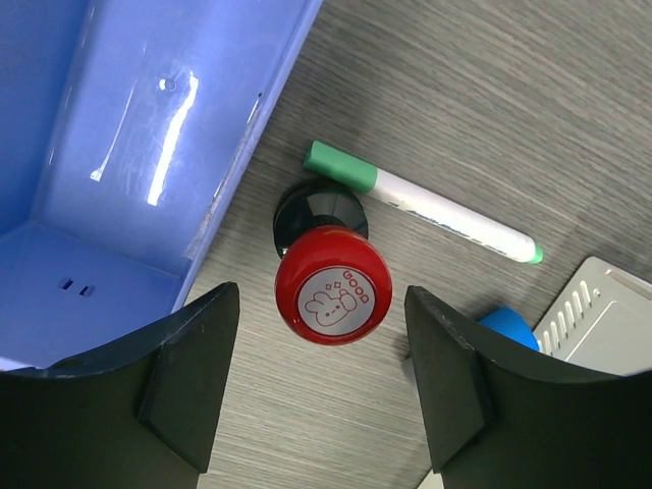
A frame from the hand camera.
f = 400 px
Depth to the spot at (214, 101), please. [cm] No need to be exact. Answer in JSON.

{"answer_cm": 16}

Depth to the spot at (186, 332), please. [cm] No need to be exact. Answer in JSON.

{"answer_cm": 9}

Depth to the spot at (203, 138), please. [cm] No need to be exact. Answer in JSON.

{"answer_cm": 16}

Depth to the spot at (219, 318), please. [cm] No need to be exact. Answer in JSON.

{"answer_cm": 12}

